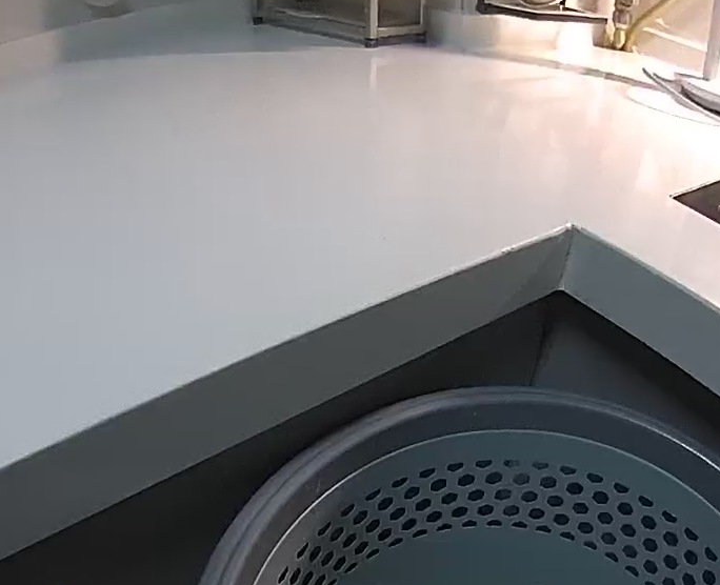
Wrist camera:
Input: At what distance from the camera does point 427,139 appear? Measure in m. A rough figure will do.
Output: 0.39
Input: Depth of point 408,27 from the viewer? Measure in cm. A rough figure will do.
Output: 65
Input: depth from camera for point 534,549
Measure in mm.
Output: 333
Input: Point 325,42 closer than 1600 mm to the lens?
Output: Yes
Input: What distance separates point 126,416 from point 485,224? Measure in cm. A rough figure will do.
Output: 18
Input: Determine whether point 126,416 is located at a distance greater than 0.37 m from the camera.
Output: No
